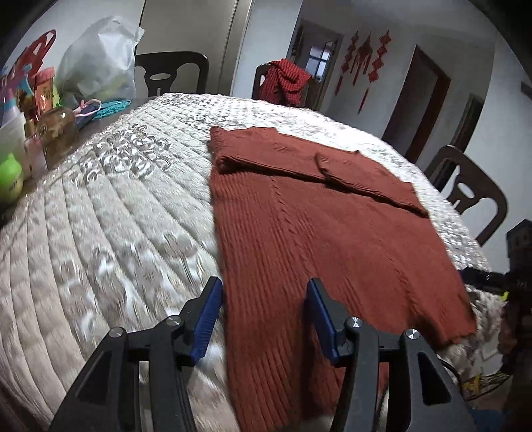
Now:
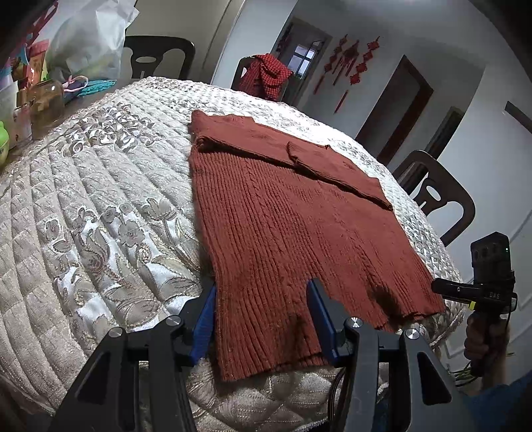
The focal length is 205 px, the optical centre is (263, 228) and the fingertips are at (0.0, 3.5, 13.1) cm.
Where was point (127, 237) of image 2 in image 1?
[144, 280]
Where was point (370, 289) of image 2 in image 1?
[411, 319]
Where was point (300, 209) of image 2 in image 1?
[334, 232]
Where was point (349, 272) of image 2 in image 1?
[389, 303]
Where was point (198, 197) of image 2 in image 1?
[220, 228]
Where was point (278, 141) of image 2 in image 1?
[305, 152]
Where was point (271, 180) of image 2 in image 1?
[301, 200]
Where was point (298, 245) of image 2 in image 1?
[333, 277]
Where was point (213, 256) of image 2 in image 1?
[238, 300]
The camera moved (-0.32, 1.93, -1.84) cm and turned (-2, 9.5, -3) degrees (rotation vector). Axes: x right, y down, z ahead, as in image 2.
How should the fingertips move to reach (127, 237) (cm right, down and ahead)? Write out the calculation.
Same point in image 1: (144, 280)
Lens distortion: too large to triangulate
Depth by eye ≈ 12.2 cm
Right of the camera ≈ -9.5 cm
Down from the camera ≈ 0.7 cm
From the fingertips = (right, down, depth) − fingertips = (-9.5, 0.7, 12.2) − (0.0, 3.5, 13.1) = (-9.5, -2.8, -0.9) cm
Would the fingertips close on that exact spot? no
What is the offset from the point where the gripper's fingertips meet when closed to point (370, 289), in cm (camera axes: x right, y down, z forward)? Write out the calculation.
Same point in image 1: (411, 319)
Lens distortion: too large to triangulate
Depth by eye ≈ 16.1 cm
Right of the camera ≈ 9.7 cm
Down from the camera ≈ 5.5 cm
From the fingertips = (right, down, depth) − fingertips = (9.7, 5.5, 16.1) − (0.0, 3.5, 13.1) = (9.7, 2.0, 3.0) cm
Would the fingertips close on that exact spot? no
